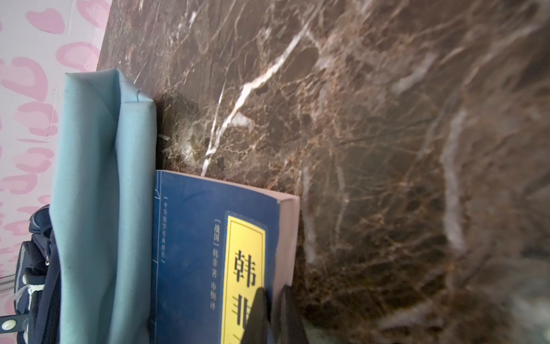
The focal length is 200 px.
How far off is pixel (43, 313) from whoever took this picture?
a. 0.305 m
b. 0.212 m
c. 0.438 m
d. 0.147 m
b
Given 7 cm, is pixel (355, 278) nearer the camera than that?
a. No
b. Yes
a
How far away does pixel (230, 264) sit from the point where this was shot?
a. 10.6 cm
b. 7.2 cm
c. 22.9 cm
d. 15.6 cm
a
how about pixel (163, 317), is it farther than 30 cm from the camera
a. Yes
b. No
b
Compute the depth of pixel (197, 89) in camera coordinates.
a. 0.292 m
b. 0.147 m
b
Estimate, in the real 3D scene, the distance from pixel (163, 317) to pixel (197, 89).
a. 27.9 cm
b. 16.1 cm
b
